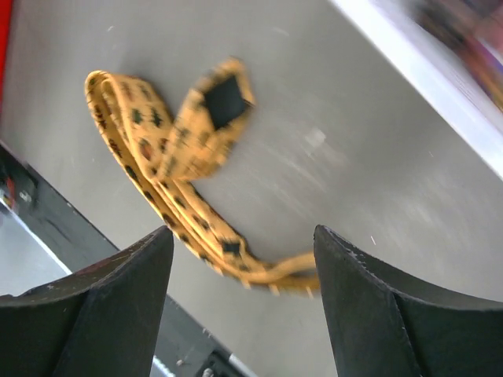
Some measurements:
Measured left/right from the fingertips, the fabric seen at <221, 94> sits 2.4cm to the left.
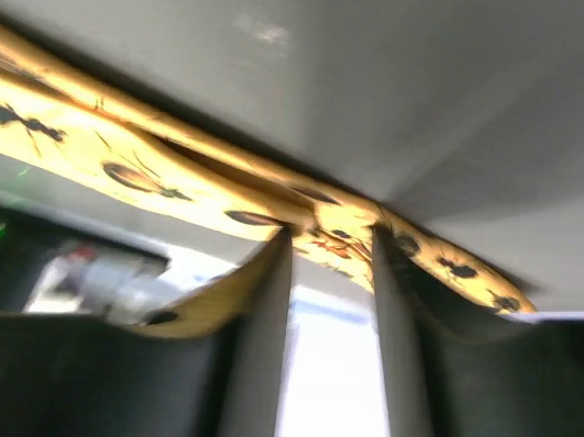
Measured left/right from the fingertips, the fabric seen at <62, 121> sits 6.7cm to the left.
